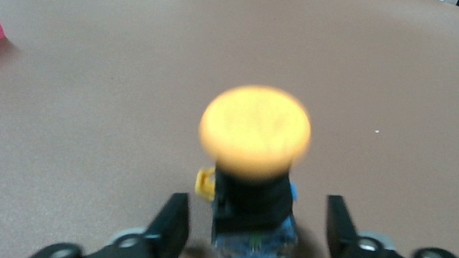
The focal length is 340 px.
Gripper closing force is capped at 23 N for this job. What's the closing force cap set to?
The closing force is capped at 23 N.
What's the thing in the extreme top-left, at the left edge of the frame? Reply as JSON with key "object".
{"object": "small pink item, mostly cut off"}
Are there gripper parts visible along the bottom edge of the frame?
Yes, on both sides.
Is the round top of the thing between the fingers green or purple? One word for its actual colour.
Yellow
